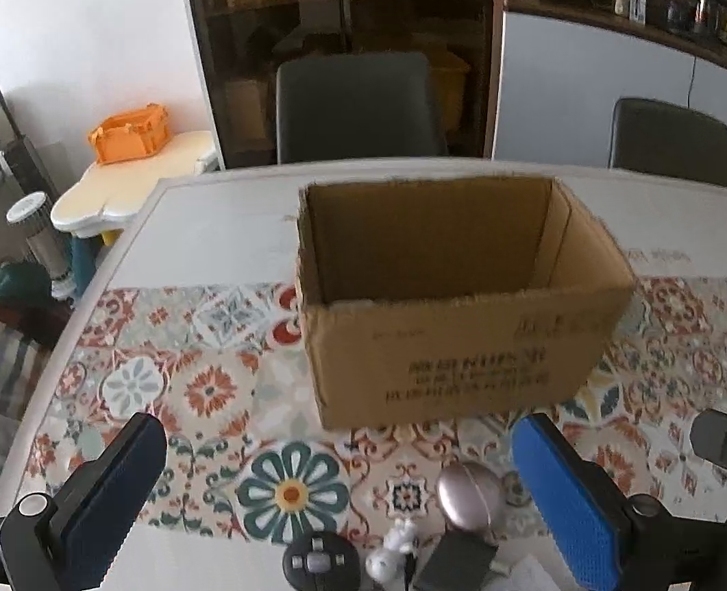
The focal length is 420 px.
I need to know which is nearer the camera, the small side table at 125,180 or the black power adapter at 455,563.
1: the small side table
2: the black power adapter
-> 2: the black power adapter
I need to know which is nearer the camera, the open cardboard box at 453,338 or the spot at 11,437.
1: the spot at 11,437
2: the open cardboard box at 453,338
-> 2: the open cardboard box at 453,338
I need to know which is nearer the camera, the pinkish silver egg-shaped case at 471,496 or the spot at 86,333.
1: the pinkish silver egg-shaped case at 471,496
2: the spot at 86,333
-> 1: the pinkish silver egg-shaped case at 471,496
I need to know which is nearer the camera, the round black remote at 319,566 or the spot at 481,137.
1: the spot at 481,137
2: the round black remote at 319,566
-> 2: the round black remote at 319,566
